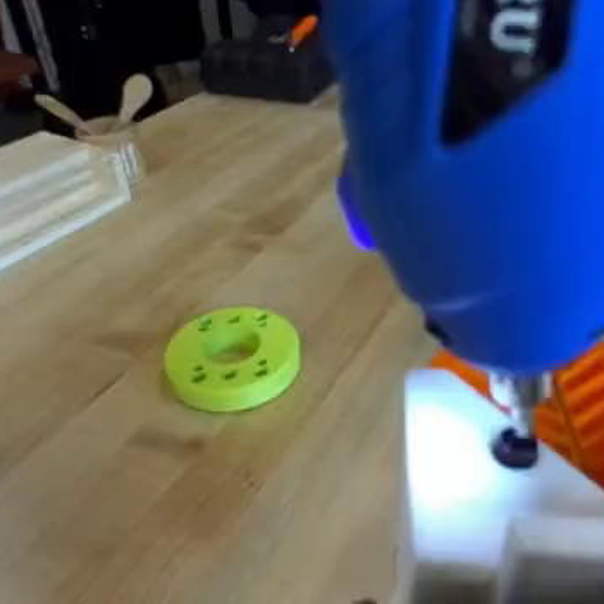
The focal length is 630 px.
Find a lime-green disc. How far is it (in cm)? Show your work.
Location: (233, 351)
Edge pixels: (164, 359), (300, 359)
Span in the image = 300 - 164 = 136 px
Physical span: about 8.8 cm
Depth = focal length * physical span / span in the image = 630 * 8.8 / 136 = 40.8 cm
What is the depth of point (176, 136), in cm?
75.4
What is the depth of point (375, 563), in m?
0.311
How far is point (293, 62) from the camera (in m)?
0.810
